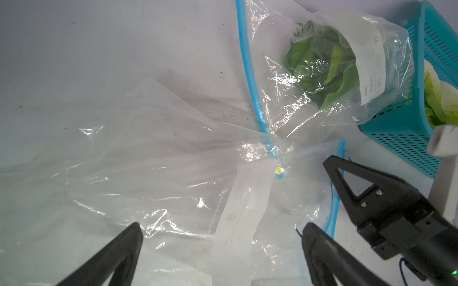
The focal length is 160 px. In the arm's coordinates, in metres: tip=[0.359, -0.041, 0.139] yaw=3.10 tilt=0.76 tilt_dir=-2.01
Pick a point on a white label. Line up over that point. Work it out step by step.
White label: pixel (229, 233)
Spot straight below the gripper: (194, 203)
Gap right in the image ≈ 0.050 m
Gap up in the image ≈ -0.039 m
Image right, in the arm's axes = (cos(yaw), sin(yaw)) = (cos(3.10), sin(3.10)) = (-0.999, 0.042)
Image up, in the arm's axes = (-sin(yaw), cos(yaw)) = (-0.042, -0.999)
Move = gap right × image right + gap up × image up = 0.050 × (-0.999, 0.042) + (-0.039) × (-0.042, -0.999) = (-0.048, 0.041) m
Goal = tip + move = (0.359, -0.041) + (-0.048, 0.041) = (0.311, 0.000) m
Distance to move = √((-0.048)² + 0.041²) = 0.063 m
Lined up before moving (within 0.02 m)? 0.063 ≥ 0.02, so no
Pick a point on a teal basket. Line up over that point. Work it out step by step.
Teal basket: pixel (399, 128)
Spot straight below the gripper: (194, 203)
Gap right in the image ≈ 0.327 m
Gap up in the image ≈ 0.104 m
Image right, in the arm's axes = (cos(yaw), sin(yaw)) = (cos(3.10), sin(3.10)) = (-0.999, 0.042)
Image up, in the arm's axes = (-sin(yaw), cos(yaw)) = (-0.042, -0.999)
Move = gap right × image right + gap up × image up = 0.327 × (-0.999, 0.042) + 0.104 × (-0.042, -0.999) = (-0.331, -0.090) m
Goal = tip + move = (0.359, -0.041) + (-0.331, -0.090) = (0.028, -0.131) m
Distance to move = √((-0.331)² + (-0.090)²) = 0.343 m
Lined up before moving (within 0.02 m)? 0.343 ≥ 0.02, so no
